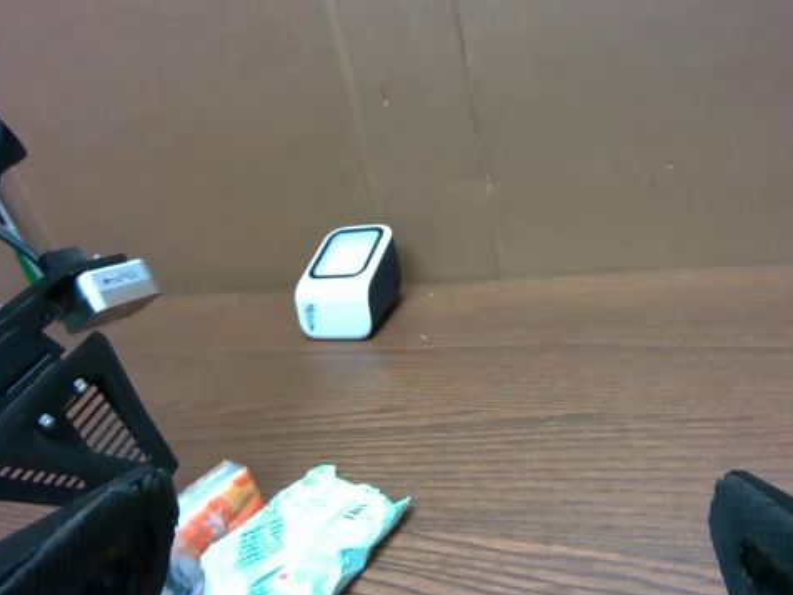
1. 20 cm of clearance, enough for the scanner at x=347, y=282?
Yes.
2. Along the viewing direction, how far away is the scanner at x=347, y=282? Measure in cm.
56.8 cm.
